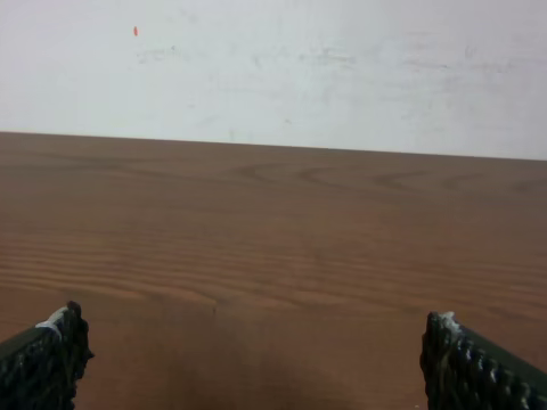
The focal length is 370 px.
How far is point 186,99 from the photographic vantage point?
58.5 cm

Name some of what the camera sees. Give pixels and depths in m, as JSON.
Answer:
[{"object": "white wall", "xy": [267, 63], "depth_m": 0.558}]

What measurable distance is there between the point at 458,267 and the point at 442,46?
34.1 cm

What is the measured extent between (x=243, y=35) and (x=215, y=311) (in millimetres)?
407

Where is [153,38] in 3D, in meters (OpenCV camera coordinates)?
(-0.179, -0.248, 0.540)

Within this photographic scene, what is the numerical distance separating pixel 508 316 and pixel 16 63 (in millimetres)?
725

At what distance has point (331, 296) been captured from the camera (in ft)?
1.096

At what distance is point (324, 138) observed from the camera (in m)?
0.617

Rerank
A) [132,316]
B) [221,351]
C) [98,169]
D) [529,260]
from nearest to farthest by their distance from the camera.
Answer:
[221,351], [132,316], [529,260], [98,169]

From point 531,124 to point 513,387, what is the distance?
2.196 ft

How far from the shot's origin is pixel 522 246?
0.418 meters

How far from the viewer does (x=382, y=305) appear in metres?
0.329

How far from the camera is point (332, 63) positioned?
1.828ft

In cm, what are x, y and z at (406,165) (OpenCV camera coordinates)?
(20.5, -6.1, 58.3)

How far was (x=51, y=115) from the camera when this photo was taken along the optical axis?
0.600 m

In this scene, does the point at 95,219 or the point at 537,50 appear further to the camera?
the point at 537,50

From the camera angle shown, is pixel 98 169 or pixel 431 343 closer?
pixel 431 343

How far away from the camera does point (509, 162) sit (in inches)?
24.13
